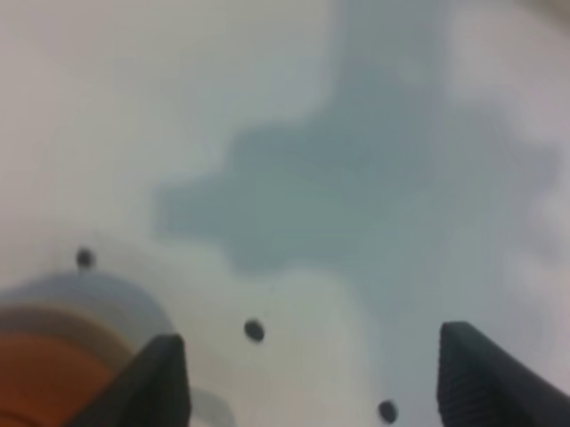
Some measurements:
Is point [223, 389] nearer the camera than point [565, 68], or is it the reverse?
Answer:
point [223, 389]
Estimate depth: point [439, 256]. Answer in cm. Just the number.
Answer:
25.9
Does point [524, 52] fall at a range of less than 12 centimetres from the camera?
Answer:
No
Calculate the distance from point [524, 52] to point [565, 68]. Answer in cm. Just the number.
Answer:
2.5
